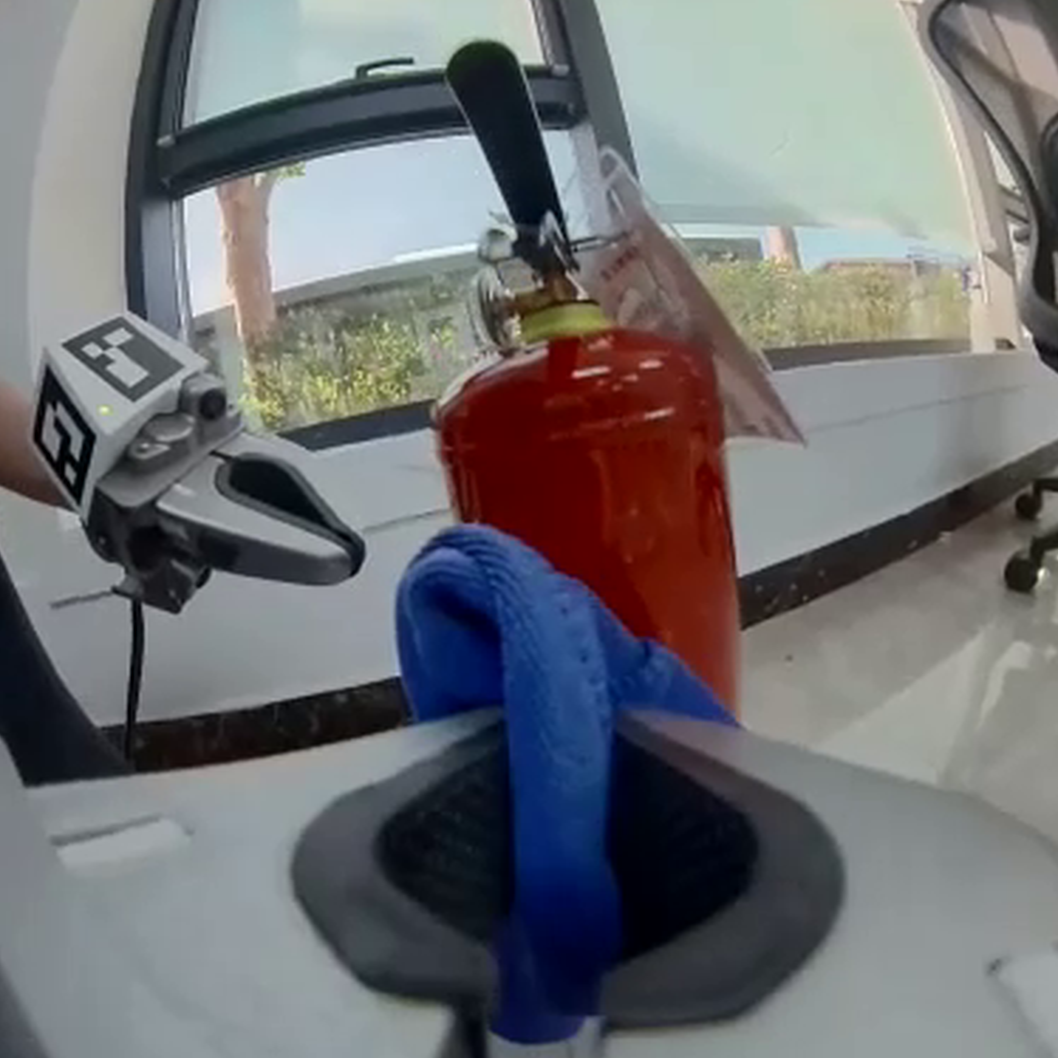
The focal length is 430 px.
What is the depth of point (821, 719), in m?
0.426
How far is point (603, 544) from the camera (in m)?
0.151
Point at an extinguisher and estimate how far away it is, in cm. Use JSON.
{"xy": [581, 442], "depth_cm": 14.1}
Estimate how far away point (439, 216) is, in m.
0.745
